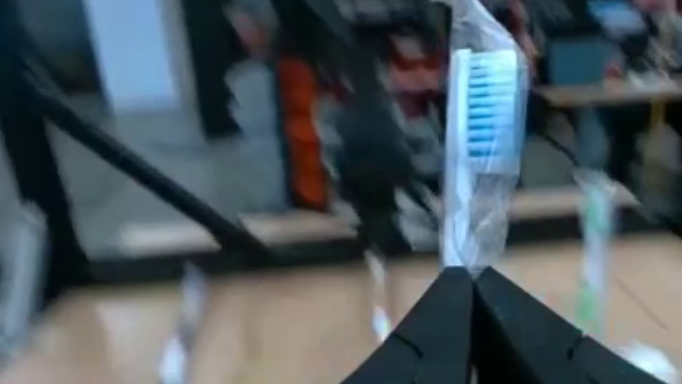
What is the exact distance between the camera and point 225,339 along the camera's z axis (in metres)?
0.535

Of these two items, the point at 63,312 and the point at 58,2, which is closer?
the point at 63,312

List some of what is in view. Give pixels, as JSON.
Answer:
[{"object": "clear wrapper", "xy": [483, 107]}]

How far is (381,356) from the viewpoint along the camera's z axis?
68 millimetres

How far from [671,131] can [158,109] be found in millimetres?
3992

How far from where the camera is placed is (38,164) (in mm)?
618

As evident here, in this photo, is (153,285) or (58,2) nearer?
(153,285)

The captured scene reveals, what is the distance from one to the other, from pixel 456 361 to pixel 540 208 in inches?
27.53

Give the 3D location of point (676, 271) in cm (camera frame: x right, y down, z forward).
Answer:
(36.0, 8.6, 54.2)

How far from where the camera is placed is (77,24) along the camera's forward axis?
4756 millimetres

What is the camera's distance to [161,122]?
4.899 metres

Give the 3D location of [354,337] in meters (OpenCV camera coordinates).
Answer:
(0.014, 0.136, 0.512)

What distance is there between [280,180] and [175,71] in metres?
2.403

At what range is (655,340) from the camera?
439 millimetres

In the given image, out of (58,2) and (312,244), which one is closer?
(312,244)

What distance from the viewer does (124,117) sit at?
4.925 m

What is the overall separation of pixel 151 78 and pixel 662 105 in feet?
13.201

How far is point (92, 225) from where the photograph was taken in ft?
11.080
